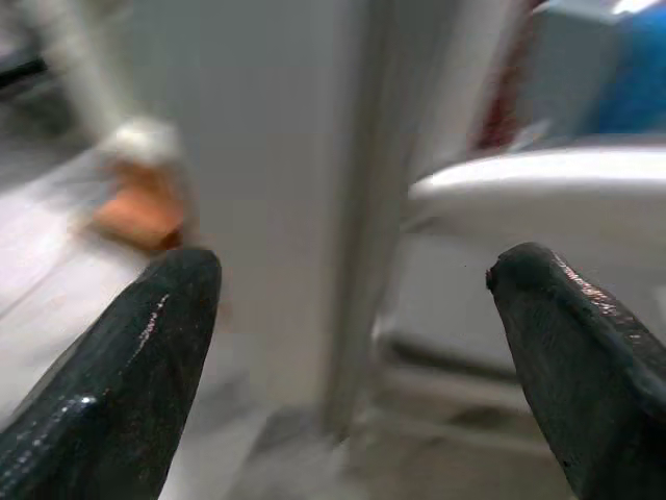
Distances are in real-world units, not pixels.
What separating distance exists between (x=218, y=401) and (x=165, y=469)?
84.2cm

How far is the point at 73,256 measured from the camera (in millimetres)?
1026

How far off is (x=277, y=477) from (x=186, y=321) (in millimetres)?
848

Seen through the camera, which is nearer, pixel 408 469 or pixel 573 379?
pixel 573 379

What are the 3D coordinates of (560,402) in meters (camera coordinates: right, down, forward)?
(0.040, 0.028, 0.074)

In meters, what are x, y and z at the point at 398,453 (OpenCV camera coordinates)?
(0.132, 0.414, 0.838)

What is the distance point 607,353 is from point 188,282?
0.071m

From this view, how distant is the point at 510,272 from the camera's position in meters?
0.092

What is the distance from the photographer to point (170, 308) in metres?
0.072

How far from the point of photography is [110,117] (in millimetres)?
901

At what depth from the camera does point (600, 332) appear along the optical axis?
0.065m

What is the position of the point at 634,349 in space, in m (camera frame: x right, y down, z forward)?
(0.044, 0.015, 0.061)

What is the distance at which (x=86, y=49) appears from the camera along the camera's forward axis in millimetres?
826

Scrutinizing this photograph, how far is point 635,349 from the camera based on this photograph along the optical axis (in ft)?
0.200

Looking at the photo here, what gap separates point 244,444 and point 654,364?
872 millimetres

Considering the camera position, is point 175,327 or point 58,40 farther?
point 58,40

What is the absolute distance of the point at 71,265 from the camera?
1009mm

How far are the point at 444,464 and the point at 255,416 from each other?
0.386 m

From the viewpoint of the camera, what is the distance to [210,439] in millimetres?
817

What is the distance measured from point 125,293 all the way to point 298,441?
84.8 centimetres

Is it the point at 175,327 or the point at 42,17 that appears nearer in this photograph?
the point at 175,327
